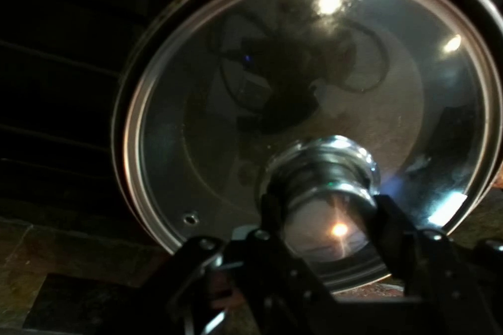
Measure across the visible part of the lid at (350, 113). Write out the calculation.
True span ≈ 17.2 cm
Opposite edges: (125, 131), (501, 101)
Span in the image = √((501 - 125)² + (131 - 101)²) = 377 px
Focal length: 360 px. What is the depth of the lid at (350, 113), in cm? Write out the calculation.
Depth = focal length × true span / span in the image = 360 × 17.2 / 377 = 16.4 cm
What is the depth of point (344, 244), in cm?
16.2
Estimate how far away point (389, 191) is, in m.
0.201
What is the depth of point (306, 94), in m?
0.166
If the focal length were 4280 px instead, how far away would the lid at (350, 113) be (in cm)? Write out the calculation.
Depth = focal length × true span / span in the image = 4280 × 17.2 / 377 = 195.3 cm
